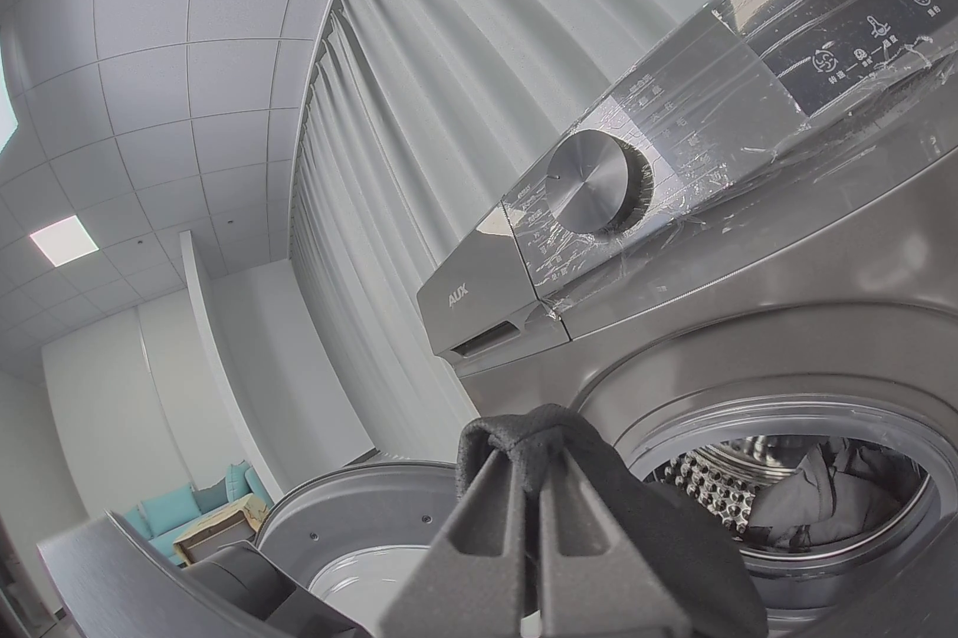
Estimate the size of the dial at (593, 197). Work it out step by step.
True span ≈ 5.9 cm
Opposite edges: (581, 236), (614, 136)
Apparent span = √((614 - 581)² + (236 - 136)²) = 105 px
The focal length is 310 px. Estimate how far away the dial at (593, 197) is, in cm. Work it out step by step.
Distance from the camera = focal length × true span / apparent span = 310 × 5.9 / 105 = 17.4 cm
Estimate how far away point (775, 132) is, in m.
0.105
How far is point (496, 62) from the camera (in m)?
0.813
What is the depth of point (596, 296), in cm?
20.2
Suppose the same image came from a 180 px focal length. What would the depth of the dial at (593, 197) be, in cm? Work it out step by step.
Distance from the camera = focal length × true span / apparent span = 180 × 5.9 / 105 = 10.1 cm
